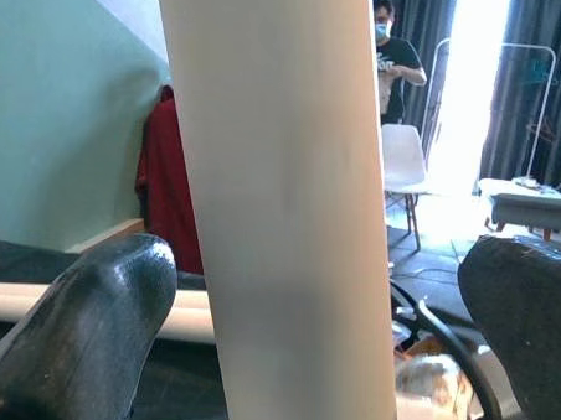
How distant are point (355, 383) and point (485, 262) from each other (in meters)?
0.033

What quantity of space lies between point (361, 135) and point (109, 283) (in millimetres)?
46

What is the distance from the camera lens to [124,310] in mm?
80

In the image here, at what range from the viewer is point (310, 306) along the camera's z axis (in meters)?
0.086

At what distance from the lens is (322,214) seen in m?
0.081

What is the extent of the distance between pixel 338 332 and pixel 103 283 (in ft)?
0.131

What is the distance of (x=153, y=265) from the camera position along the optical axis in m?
0.095

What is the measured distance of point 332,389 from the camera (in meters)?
0.090

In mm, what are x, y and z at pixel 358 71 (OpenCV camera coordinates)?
(12, -22, 78)

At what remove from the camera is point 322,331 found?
8.7cm

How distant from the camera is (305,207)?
0.080m

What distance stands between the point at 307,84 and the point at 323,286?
33mm

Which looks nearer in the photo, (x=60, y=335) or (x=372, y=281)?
(x=60, y=335)

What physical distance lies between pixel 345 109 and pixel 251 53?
17mm

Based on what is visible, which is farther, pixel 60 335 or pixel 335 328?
pixel 335 328

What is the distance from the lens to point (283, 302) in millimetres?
86

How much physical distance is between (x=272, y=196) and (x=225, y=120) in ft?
0.046

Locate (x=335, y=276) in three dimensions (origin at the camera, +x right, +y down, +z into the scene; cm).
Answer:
(0.9, 1.1, 8.5)

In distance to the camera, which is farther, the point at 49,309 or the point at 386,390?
the point at 386,390

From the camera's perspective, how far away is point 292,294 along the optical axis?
85 mm

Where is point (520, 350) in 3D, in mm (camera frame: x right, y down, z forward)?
(40, 23, 84)
